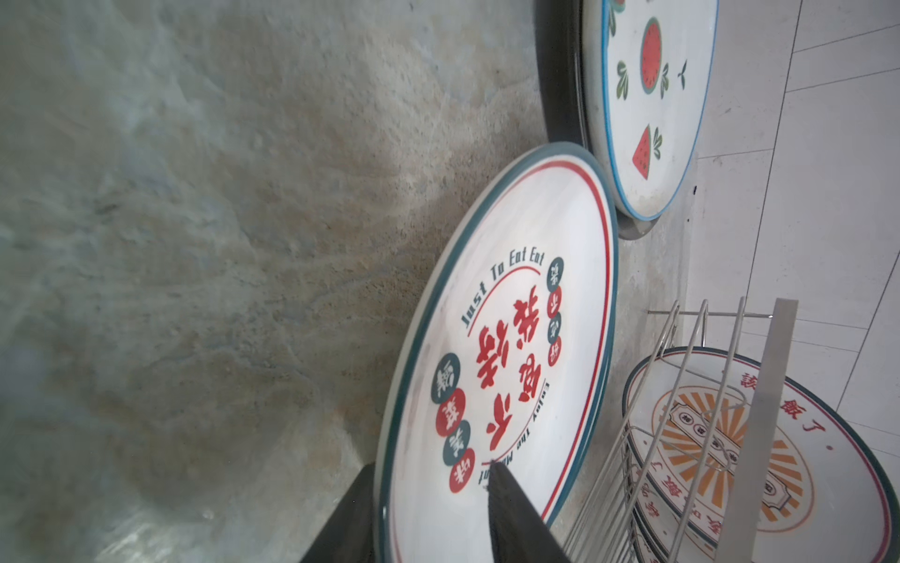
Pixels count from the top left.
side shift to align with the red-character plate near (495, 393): right: 3.1 centimeters
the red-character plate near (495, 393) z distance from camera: 15.1 centimeters
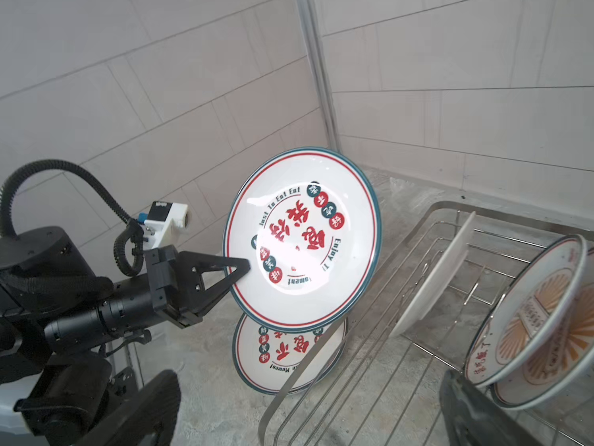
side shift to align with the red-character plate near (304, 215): right: 0.6 centimeters
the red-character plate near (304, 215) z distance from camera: 32.3 centimeters
